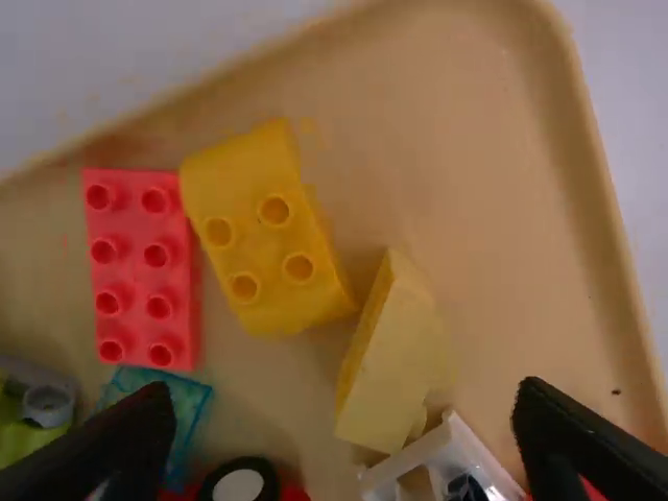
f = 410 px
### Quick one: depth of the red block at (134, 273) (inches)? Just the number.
4.9

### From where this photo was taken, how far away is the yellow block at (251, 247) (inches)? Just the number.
4.5

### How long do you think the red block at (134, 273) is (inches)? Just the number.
2.5

